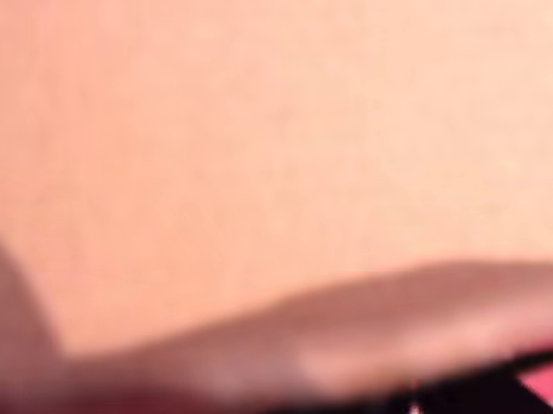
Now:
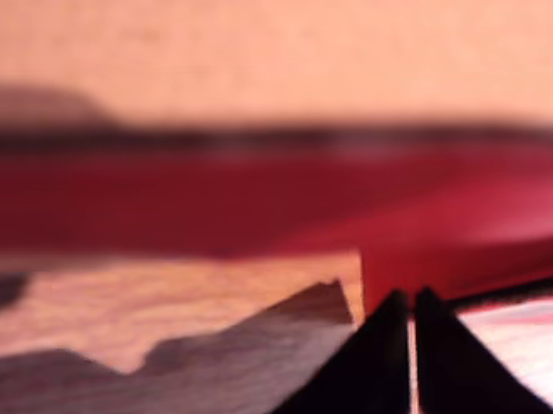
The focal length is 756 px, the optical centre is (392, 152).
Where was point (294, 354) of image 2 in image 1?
out of view
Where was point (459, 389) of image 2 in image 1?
on the gripper
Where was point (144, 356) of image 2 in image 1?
out of view
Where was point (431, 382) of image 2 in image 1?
on the gripper
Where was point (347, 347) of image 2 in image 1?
on the gripper
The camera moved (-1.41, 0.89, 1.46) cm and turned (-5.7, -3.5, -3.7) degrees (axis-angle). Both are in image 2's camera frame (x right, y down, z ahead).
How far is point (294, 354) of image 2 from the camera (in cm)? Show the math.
Match in image 1: out of view, so can't triangulate
Estimated depth ≈ 15.1 cm
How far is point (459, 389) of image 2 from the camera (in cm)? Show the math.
Match in image 1: it moves with the camera, so can't triangulate
Estimated depth ≈ 9.3 cm
